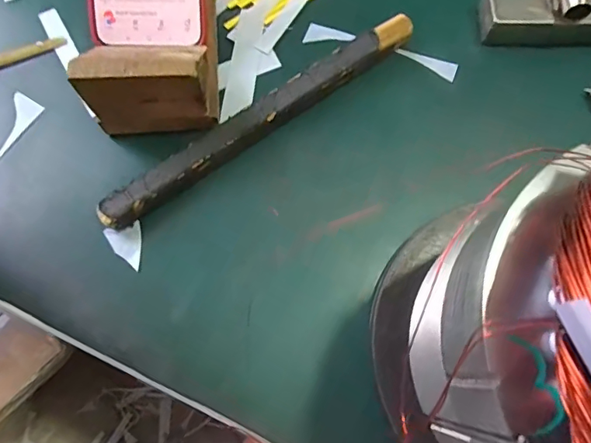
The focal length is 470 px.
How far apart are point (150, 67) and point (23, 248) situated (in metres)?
0.152

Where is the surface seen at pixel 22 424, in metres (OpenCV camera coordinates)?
(-0.516, 0.385, 0.900)

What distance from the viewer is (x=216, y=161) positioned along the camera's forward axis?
32.7 cm

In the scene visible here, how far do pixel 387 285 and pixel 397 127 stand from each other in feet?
0.397

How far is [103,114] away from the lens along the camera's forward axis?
32.9cm

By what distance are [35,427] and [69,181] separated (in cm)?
78.7

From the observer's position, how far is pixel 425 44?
0.380 m

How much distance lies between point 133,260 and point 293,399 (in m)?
0.139

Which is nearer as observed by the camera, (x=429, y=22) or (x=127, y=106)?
(x=127, y=106)

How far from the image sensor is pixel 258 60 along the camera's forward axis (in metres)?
0.368

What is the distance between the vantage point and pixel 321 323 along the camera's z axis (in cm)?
30.3

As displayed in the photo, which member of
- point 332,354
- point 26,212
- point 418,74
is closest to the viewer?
point 332,354

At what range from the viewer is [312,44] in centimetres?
37.3

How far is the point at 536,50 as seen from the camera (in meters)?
0.375

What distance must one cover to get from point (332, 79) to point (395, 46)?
6.5 cm

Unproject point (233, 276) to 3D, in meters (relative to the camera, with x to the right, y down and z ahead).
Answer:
(-0.042, 0.037, 0.318)

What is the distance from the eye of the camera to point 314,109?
1.145 ft

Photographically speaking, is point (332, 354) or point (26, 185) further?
point (26, 185)

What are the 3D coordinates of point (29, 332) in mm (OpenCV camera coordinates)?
(-372, 155, 664)

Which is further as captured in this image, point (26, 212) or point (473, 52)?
point (473, 52)

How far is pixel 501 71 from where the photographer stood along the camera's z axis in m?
0.366

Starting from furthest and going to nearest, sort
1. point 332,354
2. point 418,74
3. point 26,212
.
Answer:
point 418,74 → point 26,212 → point 332,354

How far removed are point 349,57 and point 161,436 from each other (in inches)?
33.46
